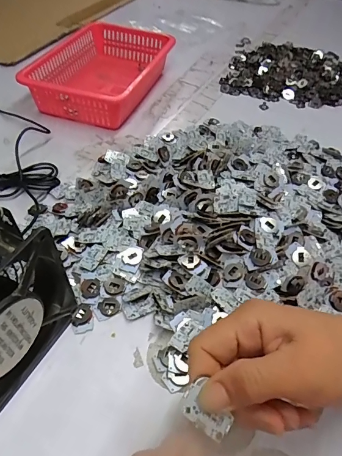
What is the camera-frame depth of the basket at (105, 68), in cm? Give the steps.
Opposite edges: (16, 74), (161, 74)
Physical span parallel to the image plane ~ 23.9 cm
Span in pixels = 161 - 16 = 145 px
Focal length ~ 350 px
Depth = focal length * physical span / span in pixels = 350 * 23.9 / 145 = 57.7 cm
